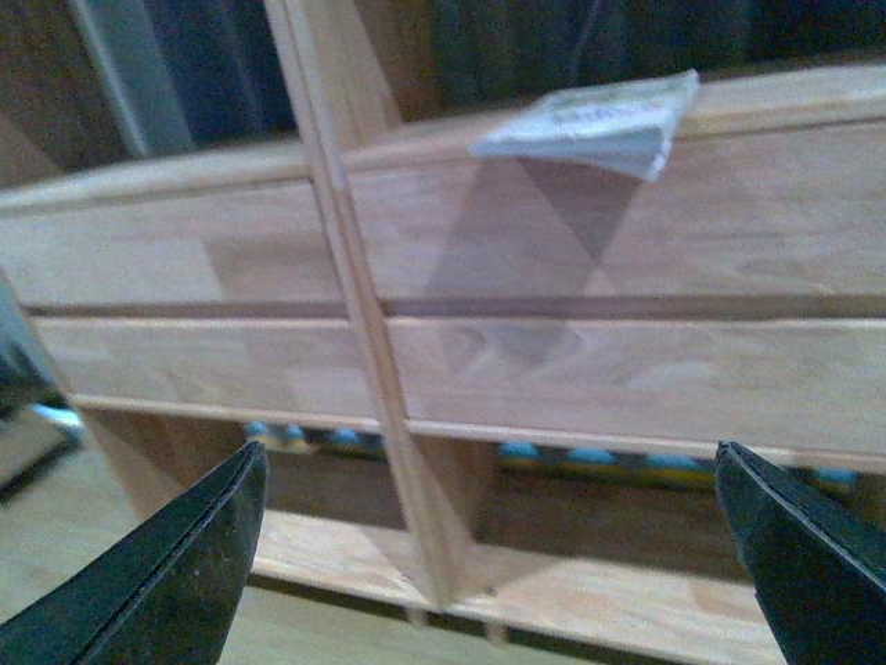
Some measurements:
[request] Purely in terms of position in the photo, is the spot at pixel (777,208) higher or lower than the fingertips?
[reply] higher
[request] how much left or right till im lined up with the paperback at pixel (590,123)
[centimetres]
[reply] 9.5 cm to the right
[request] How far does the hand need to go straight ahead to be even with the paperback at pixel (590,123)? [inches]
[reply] 13.2 in
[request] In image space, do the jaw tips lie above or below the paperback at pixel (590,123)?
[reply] below
